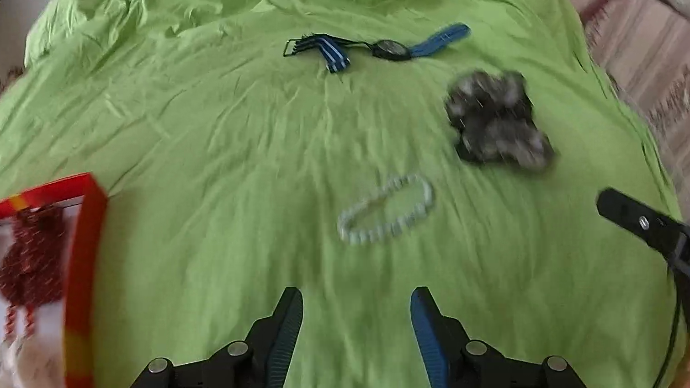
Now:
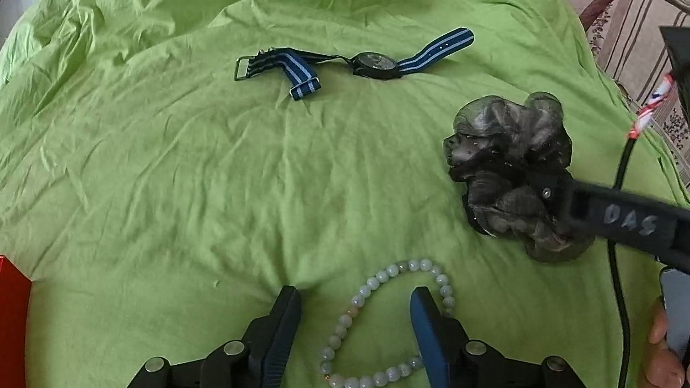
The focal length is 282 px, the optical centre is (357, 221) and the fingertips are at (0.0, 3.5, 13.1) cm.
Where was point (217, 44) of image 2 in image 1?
[263, 26]
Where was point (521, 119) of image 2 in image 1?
[498, 87]
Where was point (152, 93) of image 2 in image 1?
[214, 61]
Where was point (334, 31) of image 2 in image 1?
[359, 20]
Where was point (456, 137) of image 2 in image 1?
[450, 97]
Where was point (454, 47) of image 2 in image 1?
[453, 38]
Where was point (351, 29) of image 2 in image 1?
[372, 20]
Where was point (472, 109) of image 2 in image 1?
[462, 80]
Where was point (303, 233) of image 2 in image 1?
[339, 153]
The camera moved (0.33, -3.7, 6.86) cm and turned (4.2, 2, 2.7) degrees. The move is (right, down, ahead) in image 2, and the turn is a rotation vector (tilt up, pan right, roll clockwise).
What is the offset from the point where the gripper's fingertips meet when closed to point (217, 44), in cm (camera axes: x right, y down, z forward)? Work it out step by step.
Match in image 1: (263, 26)
Lens distortion: too large to triangulate
Depth by eye ≈ 20.6 cm
Right of the camera ≈ -13.5 cm
Down from the camera ≈ -17.0 cm
From the fingertips = (right, down, depth) − fingertips = (-13.5, -17.0, 20.6) − (0.0, 3.5, 13.1) = (-13.5, -20.5, 7.5) cm
If I closed now, would that point be between the fingertips? no
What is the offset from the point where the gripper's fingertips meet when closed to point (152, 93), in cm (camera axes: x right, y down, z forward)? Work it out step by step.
Match in image 1: (214, 61)
Lens distortion: too large to triangulate
Depth by eye ≈ 16.8 cm
Right of the camera ≈ -17.0 cm
Down from the camera ≈ -10.5 cm
From the fingertips = (right, down, depth) − fingertips = (-17.0, -10.5, 16.8) − (0.0, 3.5, 13.1) = (-17.0, -14.0, 3.7) cm
If I closed now, would that point be between the fingertips? no
